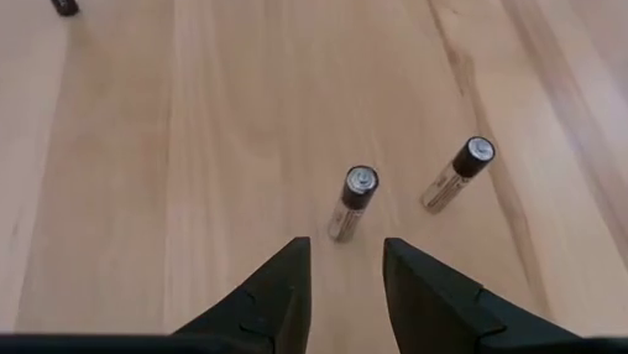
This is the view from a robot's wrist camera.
How much farther from the viewer is the point at [513, 11] than the point at [208, 157]? Reply in plain English.

Seen from the camera, the point at [513, 11] lies further off than the point at [208, 157] by about 6.7 cm.

Please report the distance between the lens and the point at [42, 270]. Reply in plain English.

From where the picture was taken, the point at [42, 270] is about 13.9 cm away.

How much distance separates the camera from the point at [591, 58]? Reply in plain English.

The estimated depth of the point at [591, 58] from the camera is 22.3 cm.

The point at [324, 248] or the point at [611, 40], which one's closer? Reply in plain English.

Out of the point at [611, 40] and the point at [324, 248], closest to the camera is the point at [324, 248].

i need the depth for the point at [349, 68]
Reply in plain English.

The point at [349, 68] sits 19.9 cm from the camera.

From the point at [42, 270], how far is the point at [349, 68]? Reply in plain English.

The distance separating the point at [42, 270] and the point at [349, 68] is roughly 15.4 cm.

Give me the direct distance from the point at [324, 248] to the point at [513, 11]. Reply in plain English.

The segment joining the point at [324, 248] and the point at [513, 11] has a length of 18.6 cm.

